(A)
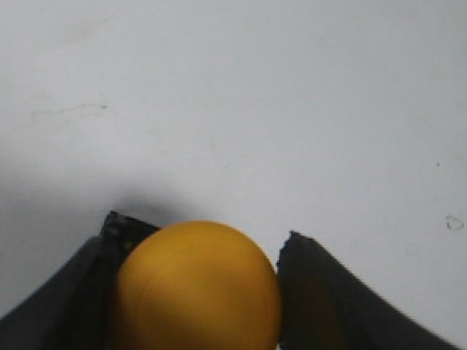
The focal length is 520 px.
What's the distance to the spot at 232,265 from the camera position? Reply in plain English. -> 11.1 cm from the camera.
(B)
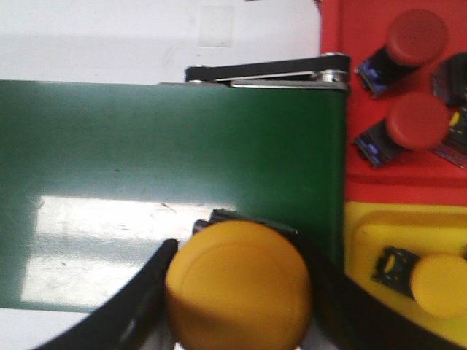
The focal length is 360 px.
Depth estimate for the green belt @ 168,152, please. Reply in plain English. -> Close to 23.5 cm.
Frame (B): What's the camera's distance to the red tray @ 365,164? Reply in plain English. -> The depth is 29.5 cm.
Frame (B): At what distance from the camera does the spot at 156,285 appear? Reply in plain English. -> I'd estimate 8.5 cm.
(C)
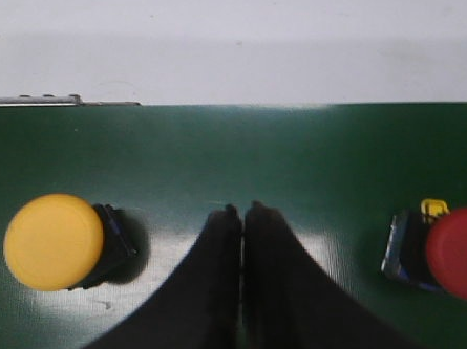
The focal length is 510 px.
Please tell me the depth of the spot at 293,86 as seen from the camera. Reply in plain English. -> I'd estimate 36.4 cm.
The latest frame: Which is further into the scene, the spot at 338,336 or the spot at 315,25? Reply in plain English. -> That would be the spot at 315,25.
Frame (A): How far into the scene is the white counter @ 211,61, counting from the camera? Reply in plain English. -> Roughly 19.2 cm.
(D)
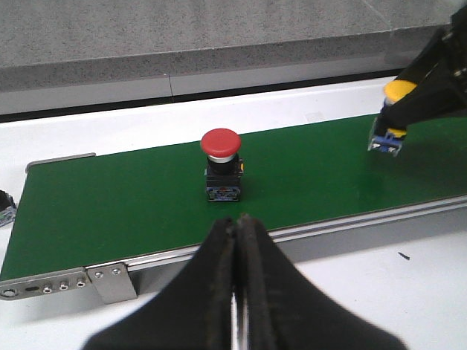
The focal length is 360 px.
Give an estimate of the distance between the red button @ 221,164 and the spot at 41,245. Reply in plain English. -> 18.6 cm
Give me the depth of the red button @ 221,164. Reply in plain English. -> About 33.9 cm from the camera.
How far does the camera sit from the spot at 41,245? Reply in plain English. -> Its depth is about 35.0 cm.
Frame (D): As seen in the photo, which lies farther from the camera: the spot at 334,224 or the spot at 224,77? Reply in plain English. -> The spot at 224,77 is deeper.
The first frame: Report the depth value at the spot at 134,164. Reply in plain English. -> Around 18.1 cm.
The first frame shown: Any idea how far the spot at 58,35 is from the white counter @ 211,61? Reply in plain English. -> They're about 5.5 cm apart.
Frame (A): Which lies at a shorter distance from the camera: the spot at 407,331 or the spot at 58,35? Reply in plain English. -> That's the spot at 407,331.
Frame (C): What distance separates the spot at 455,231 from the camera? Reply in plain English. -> Somewhere near 21.7 cm.
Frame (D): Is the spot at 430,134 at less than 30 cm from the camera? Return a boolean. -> False
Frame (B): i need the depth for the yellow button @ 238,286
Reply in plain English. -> It's about 8.3 cm away.
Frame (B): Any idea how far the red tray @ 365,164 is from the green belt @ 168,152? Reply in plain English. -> 16.2 cm or so.
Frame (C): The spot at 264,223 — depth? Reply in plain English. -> I'd estimate 10.9 cm.
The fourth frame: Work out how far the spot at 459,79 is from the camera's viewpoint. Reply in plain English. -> I'd say 29.7 cm.
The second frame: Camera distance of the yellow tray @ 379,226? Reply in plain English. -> Roughly 28.9 cm.
